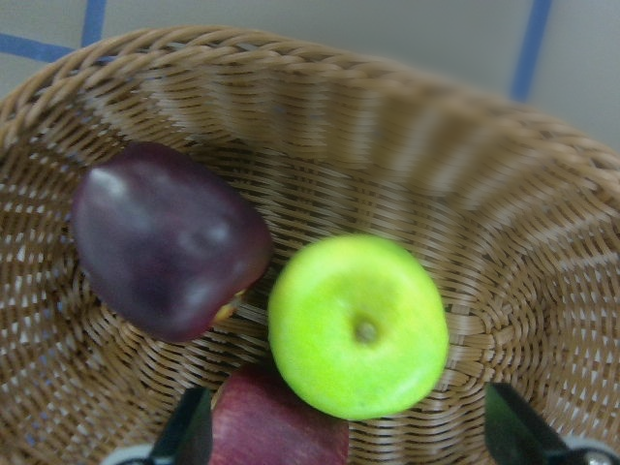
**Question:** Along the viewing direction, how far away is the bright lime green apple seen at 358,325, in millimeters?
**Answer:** Estimated at 192 millimetres.

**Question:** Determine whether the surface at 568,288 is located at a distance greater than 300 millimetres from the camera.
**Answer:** No.

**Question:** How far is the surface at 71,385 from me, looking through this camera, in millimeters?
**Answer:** About 238 millimetres from the camera.

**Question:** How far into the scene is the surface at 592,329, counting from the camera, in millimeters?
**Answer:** Roughly 236 millimetres.

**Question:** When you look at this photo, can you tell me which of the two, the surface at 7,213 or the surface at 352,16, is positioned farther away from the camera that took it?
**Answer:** The surface at 352,16 is the farther one.

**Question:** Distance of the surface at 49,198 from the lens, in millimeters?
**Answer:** About 217 millimetres.

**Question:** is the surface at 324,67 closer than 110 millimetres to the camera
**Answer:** No.

